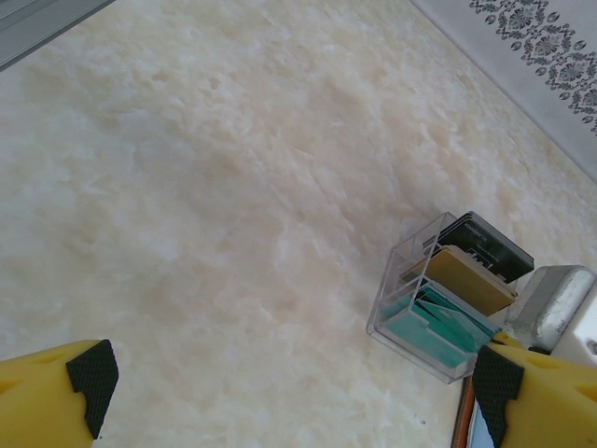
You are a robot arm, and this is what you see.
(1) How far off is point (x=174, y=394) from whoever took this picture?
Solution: about 9.6 inches
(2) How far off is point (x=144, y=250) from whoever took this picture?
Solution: about 10.4 inches
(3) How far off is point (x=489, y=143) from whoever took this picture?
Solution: about 20.5 inches
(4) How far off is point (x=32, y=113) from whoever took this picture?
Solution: about 10.2 inches
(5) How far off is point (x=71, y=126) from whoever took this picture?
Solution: about 10.6 inches
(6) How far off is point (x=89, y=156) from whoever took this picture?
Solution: about 10.5 inches
